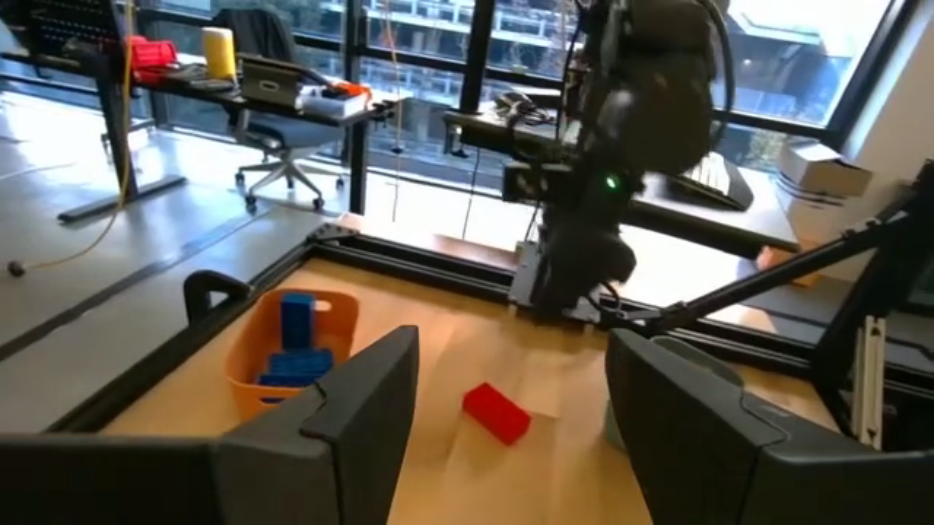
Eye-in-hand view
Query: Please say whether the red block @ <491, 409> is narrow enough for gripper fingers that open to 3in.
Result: yes
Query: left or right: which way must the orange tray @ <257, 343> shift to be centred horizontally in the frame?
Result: right
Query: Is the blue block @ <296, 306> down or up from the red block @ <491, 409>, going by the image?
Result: up
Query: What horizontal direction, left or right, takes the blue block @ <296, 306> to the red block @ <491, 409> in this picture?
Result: right
